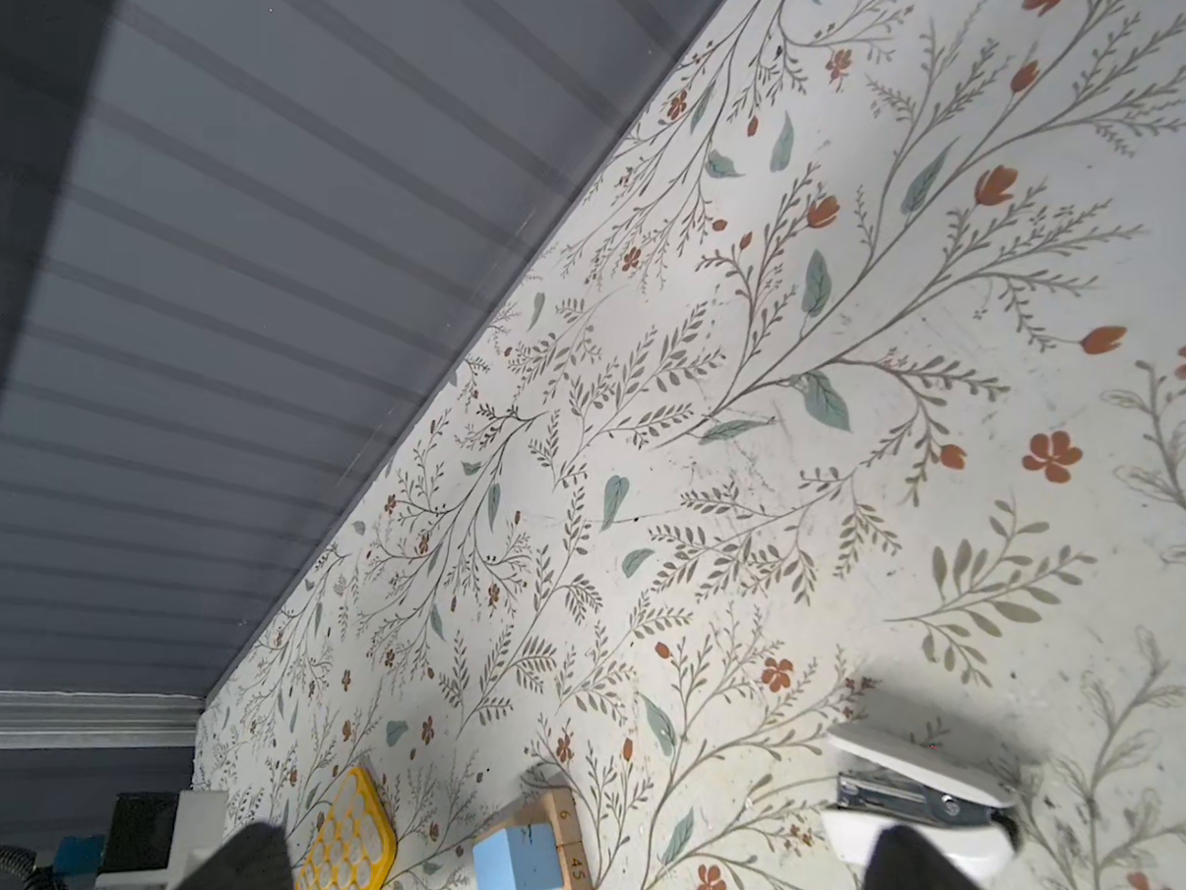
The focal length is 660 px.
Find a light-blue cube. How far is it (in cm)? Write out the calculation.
Pixel: (518, 858)
Edges: (476, 875), (558, 859)
Size in the image = √((558 − 476)² + (875 − 859)²) = 84 px
Actual size ≈ 4.1 cm
Depth = focal length × actual size / size in the image = 660 × 4.1 / 84 = 32.2 cm
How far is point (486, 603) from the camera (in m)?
0.449
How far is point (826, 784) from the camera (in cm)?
25.9
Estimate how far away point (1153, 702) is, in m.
0.194
